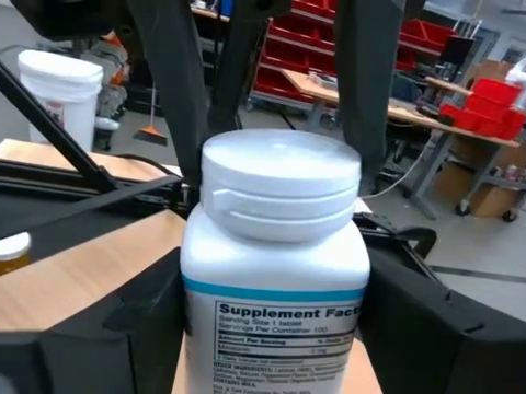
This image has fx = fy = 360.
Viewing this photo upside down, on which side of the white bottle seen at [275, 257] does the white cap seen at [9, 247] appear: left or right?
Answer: right
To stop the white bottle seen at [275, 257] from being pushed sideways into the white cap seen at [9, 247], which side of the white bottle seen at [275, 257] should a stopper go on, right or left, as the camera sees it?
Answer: left
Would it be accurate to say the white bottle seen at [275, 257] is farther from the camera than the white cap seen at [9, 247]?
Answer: no
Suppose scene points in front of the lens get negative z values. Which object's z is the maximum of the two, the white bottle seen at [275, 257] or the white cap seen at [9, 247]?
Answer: the white bottle
